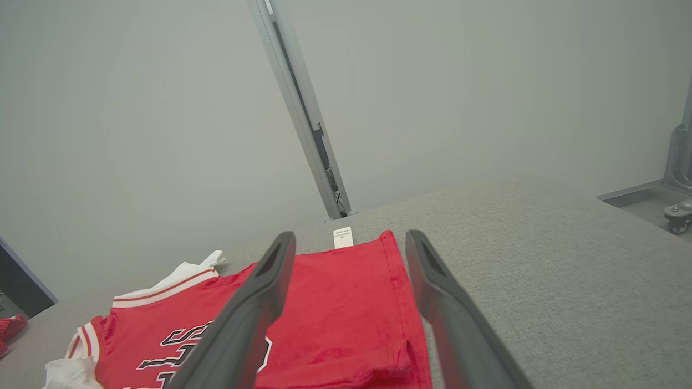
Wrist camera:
What depth would a depth sensor at the camera report for the spot at column 513, row 255?
A) 0.280 meters B) 0.079 meters C) 0.120 meters D) 0.183 meters
A
Checking: how far is the spot at column 155, row 209 from my camera right now?
A) 0.779 meters B) 0.463 meters
A
Answer this for the image: the spot at column 54, row 137 closer to the camera than the garment at column 336, row 303?
A) No B) Yes
A
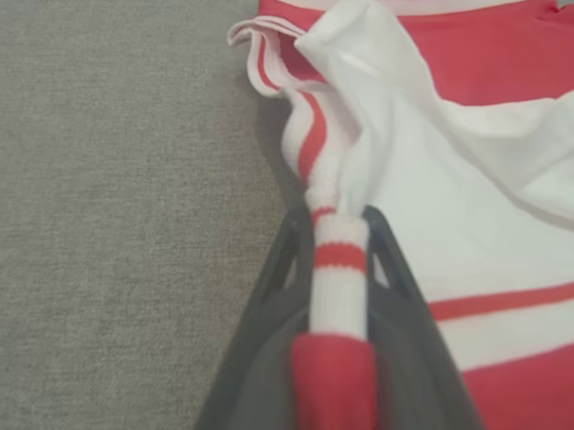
What depth would a depth sensor at the camera report for the spot at column 145, row 412?
A) 0.149 meters B) 0.081 meters C) 0.044 meters
A
Checking: how far is the spot at column 83, row 279 from my camera right now?
A) 0.170 meters B) 0.572 meters C) 0.312 meters
A
